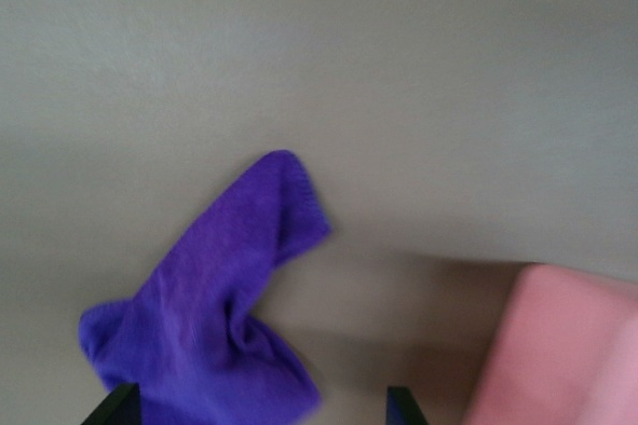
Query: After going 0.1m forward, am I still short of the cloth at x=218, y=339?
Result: nope
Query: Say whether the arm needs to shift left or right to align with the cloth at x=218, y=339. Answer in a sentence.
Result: In this image, the cloth at x=218, y=339 sits on the gripper's left.
